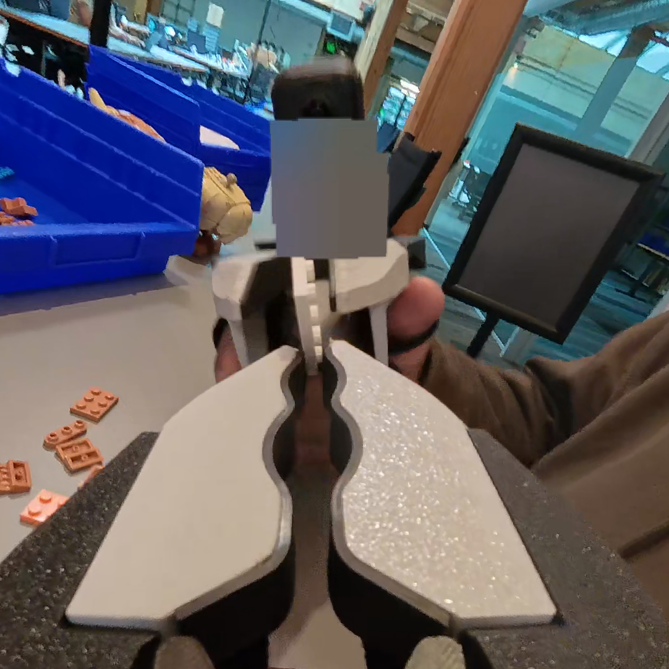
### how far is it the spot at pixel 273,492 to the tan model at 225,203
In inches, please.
Approximately 18.2 inches.

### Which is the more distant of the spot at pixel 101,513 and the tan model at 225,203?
The tan model at 225,203.

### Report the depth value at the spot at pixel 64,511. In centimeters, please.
Approximately 7.4 centimeters.

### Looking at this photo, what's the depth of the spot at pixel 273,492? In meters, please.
Approximately 0.079 meters.

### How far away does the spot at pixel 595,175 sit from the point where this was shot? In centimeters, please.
Approximately 87.0 centimeters.

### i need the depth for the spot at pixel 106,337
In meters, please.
Approximately 0.336 meters.

